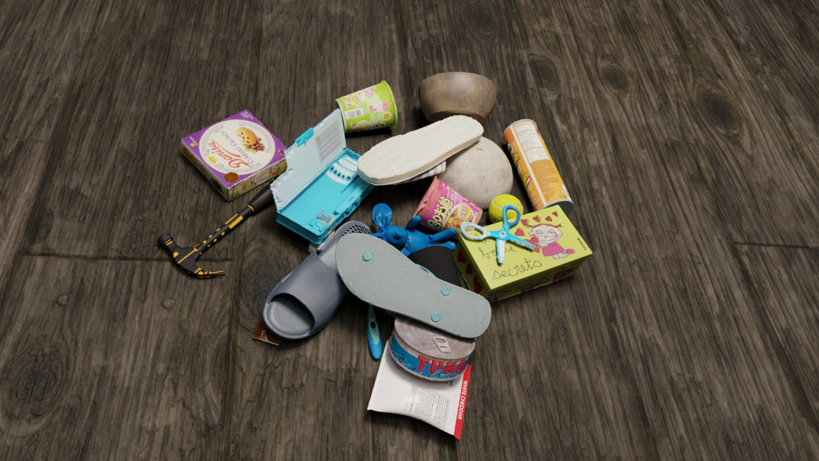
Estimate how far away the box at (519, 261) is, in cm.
106.5
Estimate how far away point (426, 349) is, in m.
0.898
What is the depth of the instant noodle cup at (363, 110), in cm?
119.5
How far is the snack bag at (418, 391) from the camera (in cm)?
90.8
